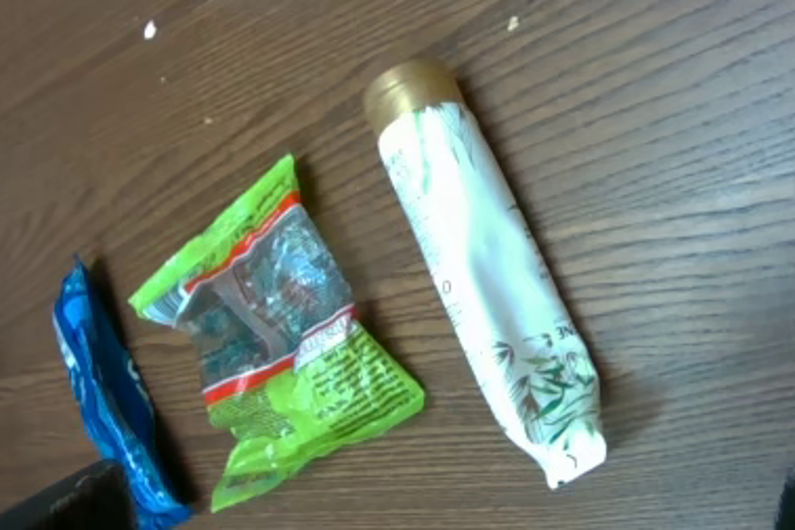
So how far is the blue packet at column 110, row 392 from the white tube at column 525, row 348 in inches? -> 12.1 inches
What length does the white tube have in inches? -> 7.9 inches
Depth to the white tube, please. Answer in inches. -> 11.8 inches
